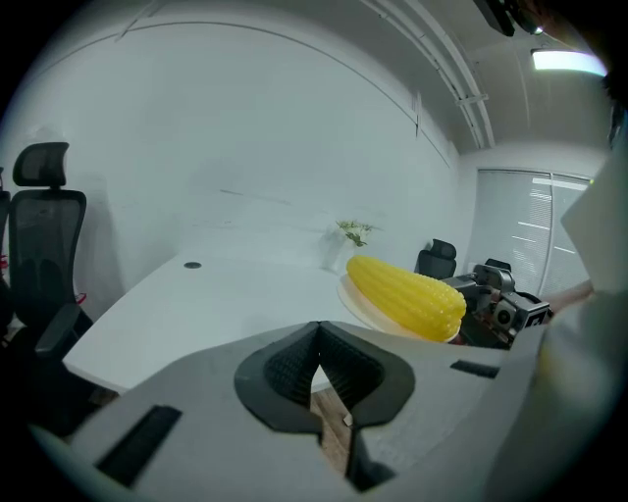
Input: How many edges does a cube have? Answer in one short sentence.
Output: A cube has twelve edges.
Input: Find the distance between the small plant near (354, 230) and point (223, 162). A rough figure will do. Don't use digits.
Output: Seventy-two centimetres.
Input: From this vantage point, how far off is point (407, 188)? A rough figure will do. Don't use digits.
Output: One hundred nine centimetres.
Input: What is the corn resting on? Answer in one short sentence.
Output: The corn is resting on a white plate.
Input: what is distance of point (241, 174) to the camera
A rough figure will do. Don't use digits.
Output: Sixty centimetres.
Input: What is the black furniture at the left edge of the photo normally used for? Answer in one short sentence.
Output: It is a chair, used for sitting on.
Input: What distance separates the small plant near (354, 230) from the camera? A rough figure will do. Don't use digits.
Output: Seventy-four centimetres.
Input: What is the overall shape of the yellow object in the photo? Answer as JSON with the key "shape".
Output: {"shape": "elongated and tapered"}
